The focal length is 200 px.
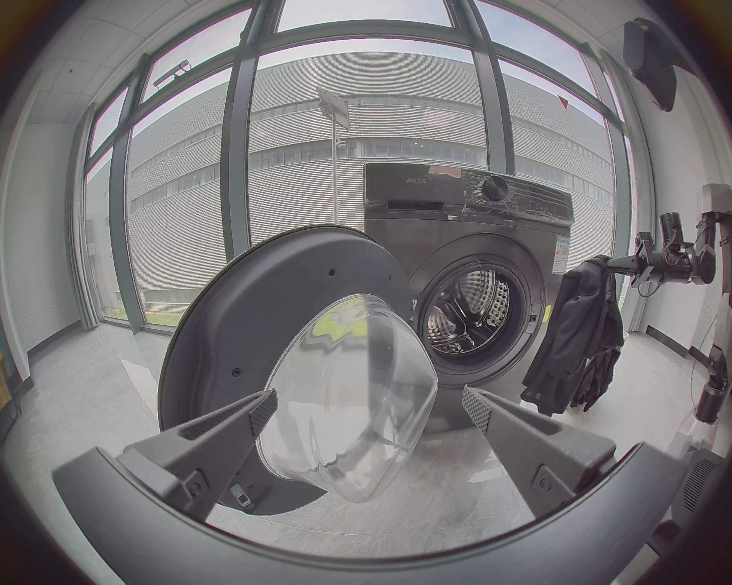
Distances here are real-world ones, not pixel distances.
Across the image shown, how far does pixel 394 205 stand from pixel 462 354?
0.497 m

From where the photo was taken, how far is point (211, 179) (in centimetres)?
87.3

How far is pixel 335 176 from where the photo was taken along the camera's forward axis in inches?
37.37

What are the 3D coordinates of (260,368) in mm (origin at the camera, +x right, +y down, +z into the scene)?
(-90, 65, 152)

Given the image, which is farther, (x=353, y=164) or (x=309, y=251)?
(x=353, y=164)

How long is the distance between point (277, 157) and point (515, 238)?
1195 mm

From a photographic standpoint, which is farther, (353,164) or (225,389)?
(353,164)

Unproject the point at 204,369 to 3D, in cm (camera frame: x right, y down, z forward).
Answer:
(-11.8, 5.7, 11.5)

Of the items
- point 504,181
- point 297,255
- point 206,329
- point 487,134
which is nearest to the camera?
point 206,329

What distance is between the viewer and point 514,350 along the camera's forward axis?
0.504 meters

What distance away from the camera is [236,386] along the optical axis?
0.134 metres

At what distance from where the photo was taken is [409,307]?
399 millimetres

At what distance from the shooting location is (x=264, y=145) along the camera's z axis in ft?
2.984

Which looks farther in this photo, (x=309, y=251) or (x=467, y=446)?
(x=467, y=446)

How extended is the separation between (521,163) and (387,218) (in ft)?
3.688

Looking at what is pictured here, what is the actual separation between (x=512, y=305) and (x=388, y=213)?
1.471 ft

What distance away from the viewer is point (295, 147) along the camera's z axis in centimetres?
91.7

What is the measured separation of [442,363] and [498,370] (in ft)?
0.678

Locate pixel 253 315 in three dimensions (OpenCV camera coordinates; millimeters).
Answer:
(-87, 19, 142)

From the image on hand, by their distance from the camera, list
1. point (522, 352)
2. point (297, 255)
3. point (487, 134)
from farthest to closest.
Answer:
1. point (487, 134)
2. point (522, 352)
3. point (297, 255)

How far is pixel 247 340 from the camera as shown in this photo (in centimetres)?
14.0

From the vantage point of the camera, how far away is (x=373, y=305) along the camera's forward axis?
0.276 m

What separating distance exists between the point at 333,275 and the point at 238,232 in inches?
41.60
